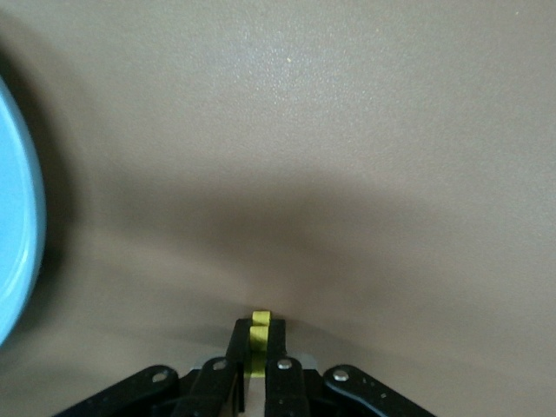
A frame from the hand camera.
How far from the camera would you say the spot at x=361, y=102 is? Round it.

14 centimeters.

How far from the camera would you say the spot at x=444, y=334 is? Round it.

16 centimeters.

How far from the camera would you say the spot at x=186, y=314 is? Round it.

16 centimeters.

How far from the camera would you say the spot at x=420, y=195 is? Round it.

15 centimeters.

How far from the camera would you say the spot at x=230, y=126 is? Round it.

15 centimeters.

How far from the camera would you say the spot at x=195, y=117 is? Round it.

14 centimeters.

